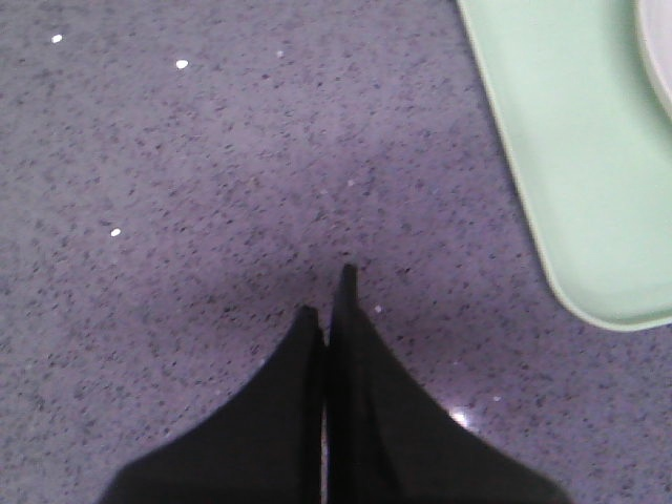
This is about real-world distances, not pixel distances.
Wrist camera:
Pixel (76, 197) and pixel (177, 439) are 24.9 cm apart.
From where the picture was taken, pixel (549, 328) is about 26.1 cm away.
From pixel (213, 191) to pixel (549, 328) it is 18.8 cm.
Relative to the camera, pixel (76, 197) sits at a depth of 28.0 cm.
Looking at pixel (177, 439) and pixel (421, 183), the one further back is pixel (421, 183).
From the viewpoint of this photo, pixel (248, 261) is 27.1 cm away.
The depth of pixel (582, 183) is 27.3 cm.
